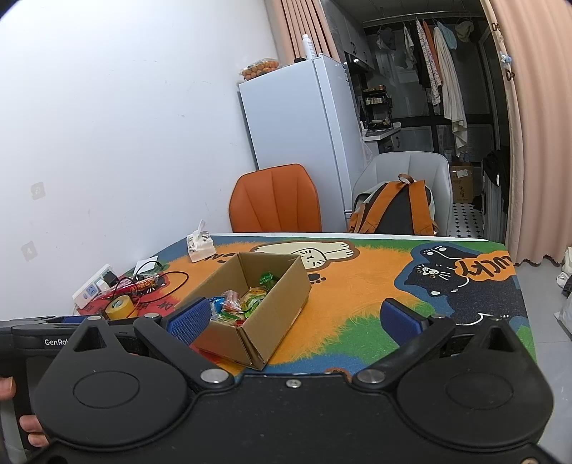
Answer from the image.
The actual distance between pixel x=442, y=295 and pixel x=487, y=334 is close to 16.9 inches.
Relative to the camera, pixel x=212, y=199 sits at a depth of 50.9 inches.
The vector from pixel x=386, y=52 to pixel x=331, y=67 has a length of 93.3 inches.
The distance from the camera to pixel x=487, y=334 is 2.6 inches.
A straight line from pixel x=212, y=199 to pixel x=434, y=231 would be 40.2 inches long.
